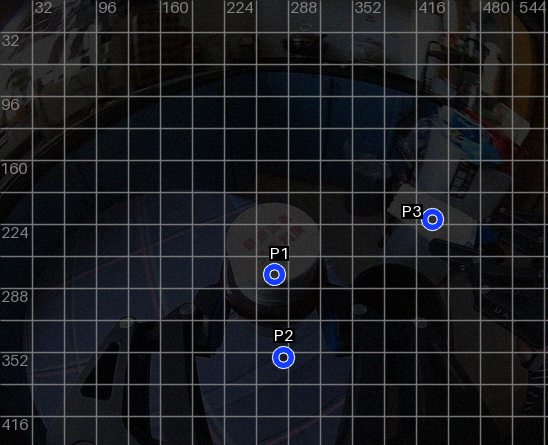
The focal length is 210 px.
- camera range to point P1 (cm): 6.2
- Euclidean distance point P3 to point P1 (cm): 14.7
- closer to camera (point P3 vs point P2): point P3
